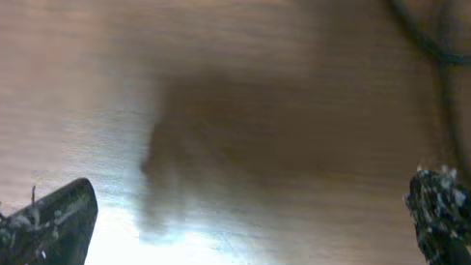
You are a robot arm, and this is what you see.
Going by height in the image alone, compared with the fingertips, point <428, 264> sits lower.
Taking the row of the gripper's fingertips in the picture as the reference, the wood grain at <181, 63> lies above it.
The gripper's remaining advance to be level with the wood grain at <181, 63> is 5.5 centimetres.
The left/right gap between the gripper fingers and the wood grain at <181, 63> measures 2.7 centimetres to the left.
